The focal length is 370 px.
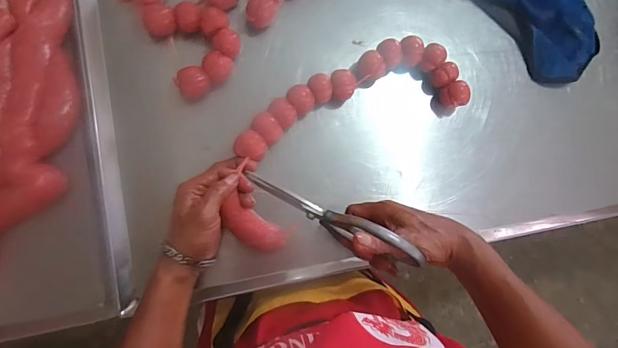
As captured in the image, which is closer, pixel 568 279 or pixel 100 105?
pixel 100 105

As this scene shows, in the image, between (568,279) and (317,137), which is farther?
(568,279)

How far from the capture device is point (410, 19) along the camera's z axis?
0.540 m

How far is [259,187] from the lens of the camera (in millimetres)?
428

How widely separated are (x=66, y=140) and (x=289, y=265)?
492 mm

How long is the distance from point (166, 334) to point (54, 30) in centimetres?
38.0

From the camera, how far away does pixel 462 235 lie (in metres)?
0.380

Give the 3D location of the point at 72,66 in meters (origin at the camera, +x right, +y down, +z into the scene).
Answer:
(-0.290, -0.132, 0.454)

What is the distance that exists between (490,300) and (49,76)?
0.558m

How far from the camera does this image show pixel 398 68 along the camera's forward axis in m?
0.507

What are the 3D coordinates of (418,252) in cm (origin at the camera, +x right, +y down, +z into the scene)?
(10.9, 7.8, 37.0)

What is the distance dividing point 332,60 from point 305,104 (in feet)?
0.283

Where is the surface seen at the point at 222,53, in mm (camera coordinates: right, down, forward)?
(-109, -150, 464)

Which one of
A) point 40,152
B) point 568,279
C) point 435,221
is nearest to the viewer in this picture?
point 435,221

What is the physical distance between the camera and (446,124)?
531 millimetres

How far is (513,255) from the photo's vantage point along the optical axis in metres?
1.398

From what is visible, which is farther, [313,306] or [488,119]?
[488,119]

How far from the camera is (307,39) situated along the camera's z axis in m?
0.517

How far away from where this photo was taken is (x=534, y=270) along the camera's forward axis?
143.8cm

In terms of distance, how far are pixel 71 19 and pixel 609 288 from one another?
6.133 ft

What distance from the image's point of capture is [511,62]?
549mm

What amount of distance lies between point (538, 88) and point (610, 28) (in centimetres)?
18.0

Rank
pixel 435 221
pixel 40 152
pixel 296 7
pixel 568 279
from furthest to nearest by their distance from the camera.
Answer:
pixel 568 279 → pixel 296 7 → pixel 40 152 → pixel 435 221
